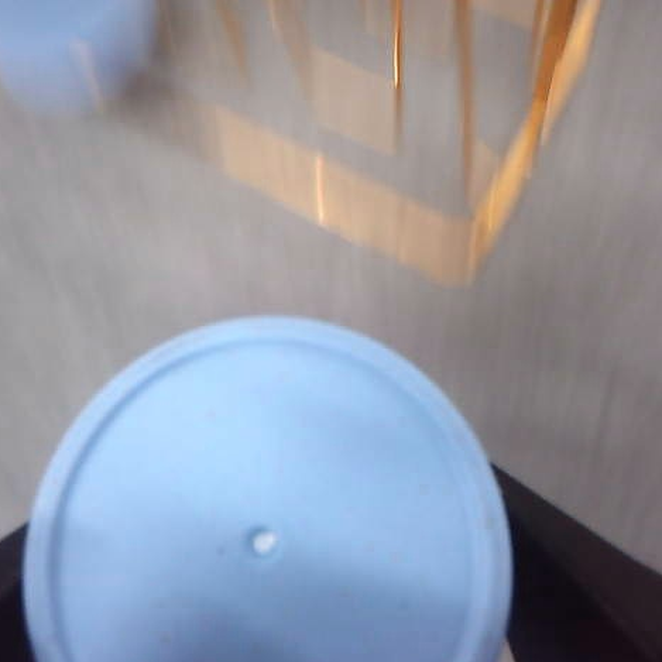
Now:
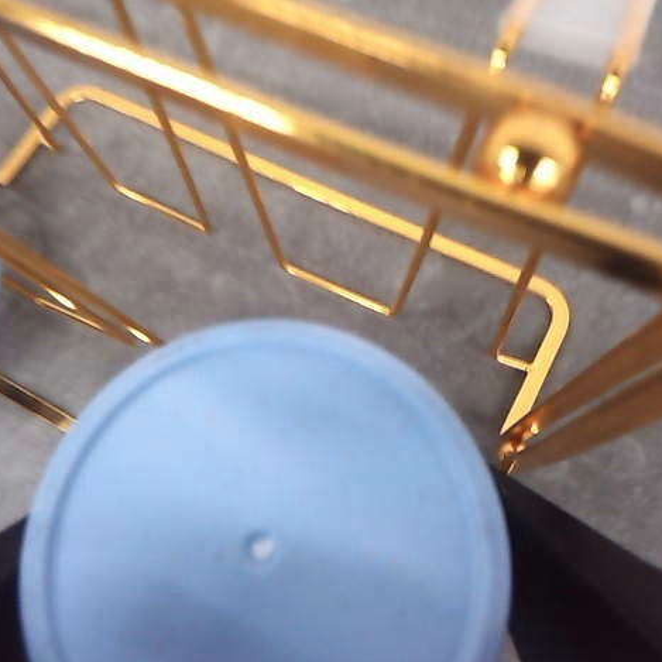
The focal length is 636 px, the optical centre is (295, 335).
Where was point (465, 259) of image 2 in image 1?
out of view
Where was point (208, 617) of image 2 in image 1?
moved
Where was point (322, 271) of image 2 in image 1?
out of view
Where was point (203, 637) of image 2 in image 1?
moved
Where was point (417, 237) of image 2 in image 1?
out of view
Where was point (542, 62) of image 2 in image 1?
out of view
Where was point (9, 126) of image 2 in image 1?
out of view
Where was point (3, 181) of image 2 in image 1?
out of view
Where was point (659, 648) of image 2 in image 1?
on the gripper
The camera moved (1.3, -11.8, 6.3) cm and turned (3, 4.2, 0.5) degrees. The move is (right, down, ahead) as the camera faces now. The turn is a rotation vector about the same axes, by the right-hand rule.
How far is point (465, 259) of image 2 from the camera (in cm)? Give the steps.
Match in image 1: out of view, so can't triangulate
Depth ~ 23.3 cm
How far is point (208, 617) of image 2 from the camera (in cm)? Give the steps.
Match in image 1: it moved, so can't triangulate
Depth ~ 7.3 cm
